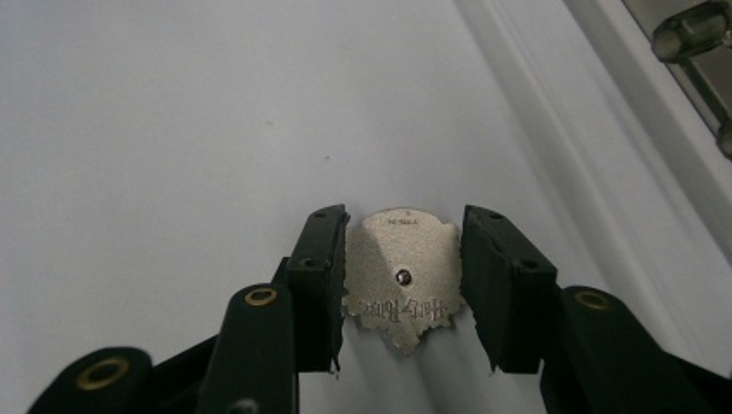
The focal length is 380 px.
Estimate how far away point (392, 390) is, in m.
0.101
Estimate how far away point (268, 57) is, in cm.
12.7
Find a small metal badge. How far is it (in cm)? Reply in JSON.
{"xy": [403, 297], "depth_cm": 9.0}
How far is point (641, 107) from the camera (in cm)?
12.4
